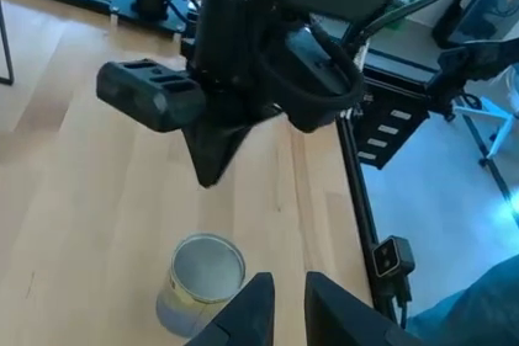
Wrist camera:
(1) What distance lies between the can and the tips of the gripper, in cm?
Solution: approximately 26 cm
